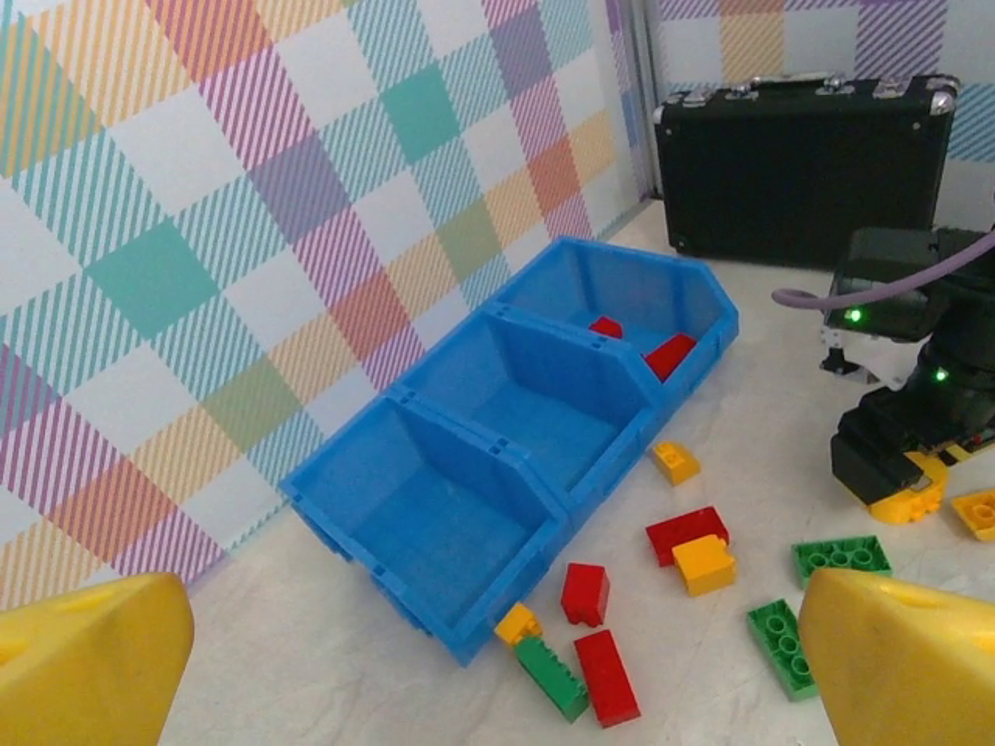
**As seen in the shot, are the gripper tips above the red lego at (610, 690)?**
Yes.

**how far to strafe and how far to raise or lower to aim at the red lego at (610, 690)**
Right 3.6 in; down 13.5 in.

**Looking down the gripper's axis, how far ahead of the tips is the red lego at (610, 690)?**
9.4 in.

